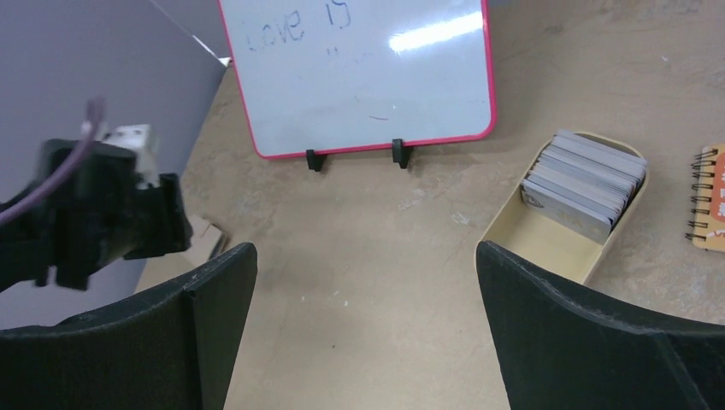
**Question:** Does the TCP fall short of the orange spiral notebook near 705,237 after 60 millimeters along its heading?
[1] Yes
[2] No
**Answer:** [1]

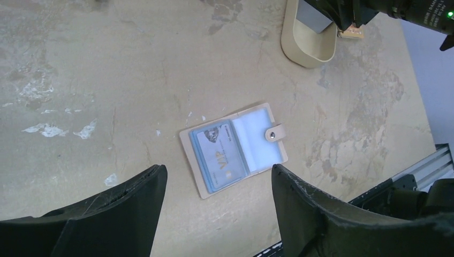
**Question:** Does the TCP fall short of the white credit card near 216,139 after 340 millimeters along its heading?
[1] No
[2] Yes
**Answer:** [1]

